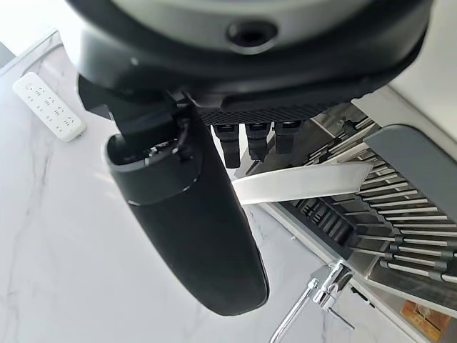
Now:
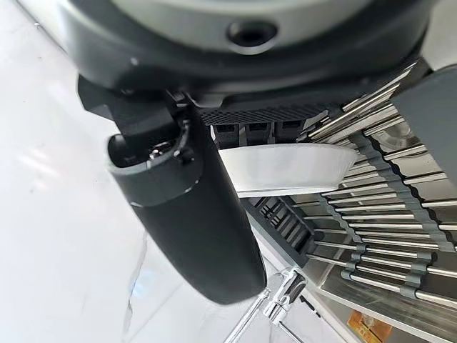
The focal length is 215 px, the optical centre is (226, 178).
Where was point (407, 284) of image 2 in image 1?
[435, 268]
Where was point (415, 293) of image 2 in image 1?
[442, 276]
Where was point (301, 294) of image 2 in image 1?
[352, 285]
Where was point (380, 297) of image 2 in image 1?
[423, 284]
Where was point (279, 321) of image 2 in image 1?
[328, 308]
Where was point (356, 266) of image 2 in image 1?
[394, 256]
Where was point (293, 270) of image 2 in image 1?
[339, 263]
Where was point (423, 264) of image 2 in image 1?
[451, 251]
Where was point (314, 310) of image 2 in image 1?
[367, 301]
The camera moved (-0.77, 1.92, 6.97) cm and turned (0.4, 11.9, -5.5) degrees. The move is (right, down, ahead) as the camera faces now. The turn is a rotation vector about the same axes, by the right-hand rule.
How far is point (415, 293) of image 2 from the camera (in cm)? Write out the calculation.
Same point in image 1: (442, 276)
Lens distortion: small
Without the rotation = (442, 276) rotated by (-0.4, -11.9, 5.5) degrees = (359, 278)
Shift in x = 359 − 415 = -56 px
Pixels from centre = 359 − 226 = 133 px
Depth = (focal length × move right − pixels from centre × move ahead) / shift = (215 × (-0.77) − 133 × 6.97) / (-56) = (-165.55 − 927.01) / (-56) = -1092.56 / (-56) = 19.5 cm
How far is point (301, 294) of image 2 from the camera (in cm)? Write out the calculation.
Same point in image 1: (352, 285)
Lens distortion: small
Without the rotation = (352, 285) rotated by (-0.4, -11.9, 5.5) degrees = (289, 286)
Shift in x = 289 − 301 = -12 px
Pixels from centre = 289 − 226 = 63 px
Depth = (focal length × move right − pixels from centre × move ahead) / shift = (215 × (-0.77) − 63 × 6.97) / (-12) = (-165.55 − 439.11) / (-12) = -604.66 / (-12) = 50.4 cm
